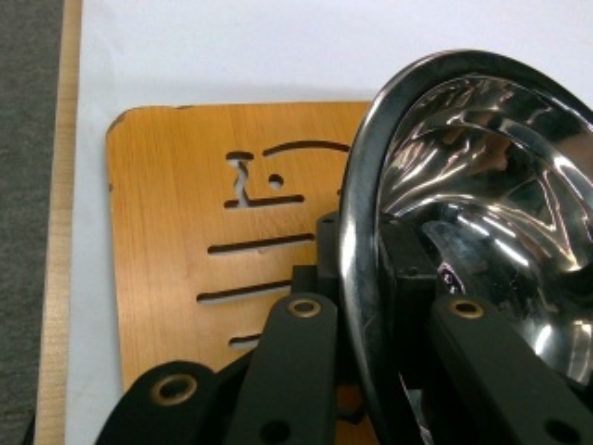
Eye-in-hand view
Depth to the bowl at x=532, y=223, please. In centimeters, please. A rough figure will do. Its depth is about 16cm.
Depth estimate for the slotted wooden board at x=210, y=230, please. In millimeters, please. It's roughly 135mm from the lens.
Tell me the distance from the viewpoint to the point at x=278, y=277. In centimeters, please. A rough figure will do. About 13cm.
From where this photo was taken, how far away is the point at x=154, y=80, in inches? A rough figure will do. Depth: 6in.
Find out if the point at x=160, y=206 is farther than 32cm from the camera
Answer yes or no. no
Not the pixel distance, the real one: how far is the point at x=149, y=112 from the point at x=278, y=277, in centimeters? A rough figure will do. ~8cm
